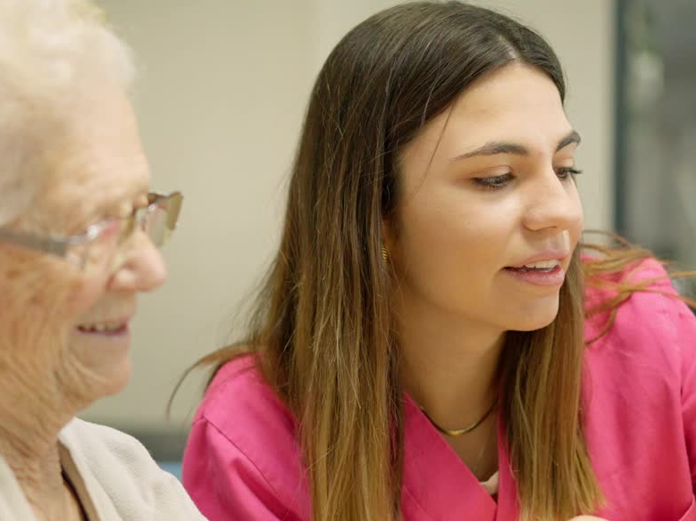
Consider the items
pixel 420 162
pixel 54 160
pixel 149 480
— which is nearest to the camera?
pixel 54 160

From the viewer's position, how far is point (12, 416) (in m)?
0.99

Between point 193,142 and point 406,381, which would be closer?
point 406,381

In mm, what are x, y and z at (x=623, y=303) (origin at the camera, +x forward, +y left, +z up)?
(1682, -392, -62)

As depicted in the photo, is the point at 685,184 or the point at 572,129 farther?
the point at 685,184

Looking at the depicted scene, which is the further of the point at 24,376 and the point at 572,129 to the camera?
the point at 572,129

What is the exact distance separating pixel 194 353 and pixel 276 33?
1035 mm

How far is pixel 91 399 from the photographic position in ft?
3.28

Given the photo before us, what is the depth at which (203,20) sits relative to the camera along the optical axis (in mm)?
3527

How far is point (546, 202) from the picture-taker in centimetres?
142

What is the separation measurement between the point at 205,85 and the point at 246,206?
40 centimetres

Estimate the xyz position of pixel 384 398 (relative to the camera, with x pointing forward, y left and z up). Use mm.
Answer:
(1530, -48, -183)

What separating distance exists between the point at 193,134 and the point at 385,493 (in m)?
2.24

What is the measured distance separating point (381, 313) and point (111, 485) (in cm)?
48

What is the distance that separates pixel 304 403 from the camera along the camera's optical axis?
1.54 m

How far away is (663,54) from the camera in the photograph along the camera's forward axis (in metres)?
3.72

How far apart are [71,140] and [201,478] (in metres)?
0.72

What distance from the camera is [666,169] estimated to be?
378 centimetres

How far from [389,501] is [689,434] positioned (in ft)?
1.42

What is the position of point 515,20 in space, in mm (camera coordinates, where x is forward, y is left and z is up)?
(1564, -222, 321)

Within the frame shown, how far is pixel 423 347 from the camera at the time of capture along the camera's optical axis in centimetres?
161

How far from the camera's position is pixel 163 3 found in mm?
3534

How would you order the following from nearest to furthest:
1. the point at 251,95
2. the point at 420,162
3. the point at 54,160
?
the point at 54,160, the point at 420,162, the point at 251,95
